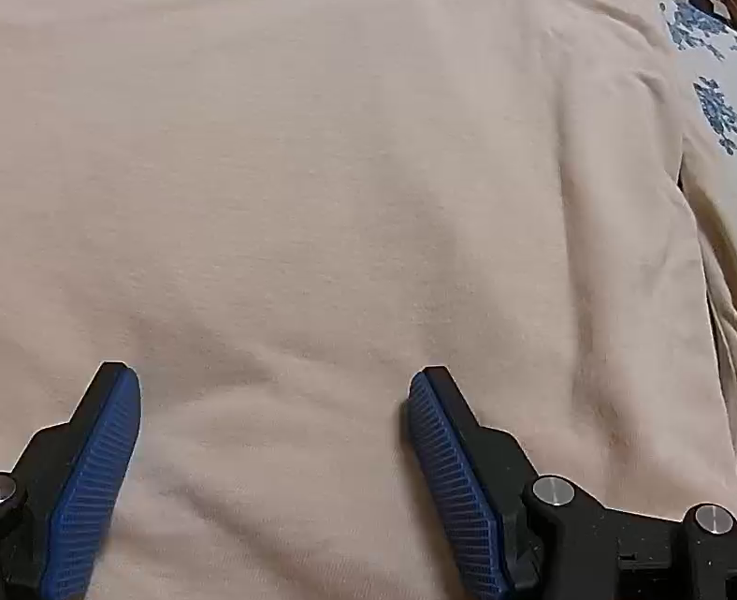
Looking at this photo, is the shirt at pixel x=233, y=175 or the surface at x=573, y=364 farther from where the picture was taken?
shirt at pixel x=233, y=175
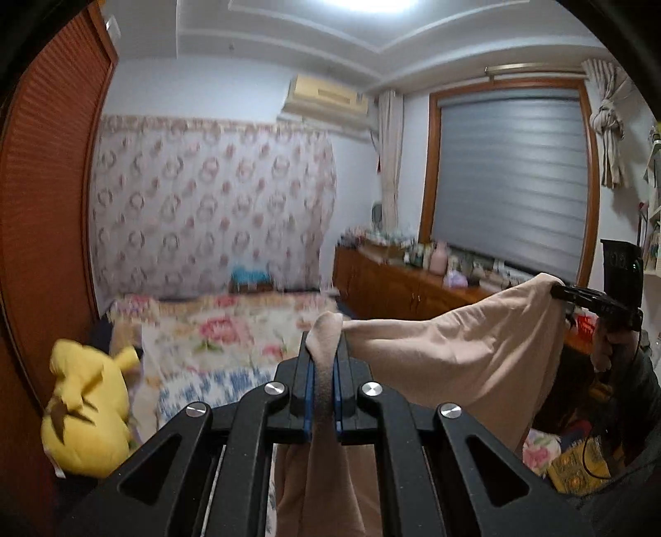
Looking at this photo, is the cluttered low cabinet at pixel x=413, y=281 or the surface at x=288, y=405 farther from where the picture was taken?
cluttered low cabinet at pixel x=413, y=281
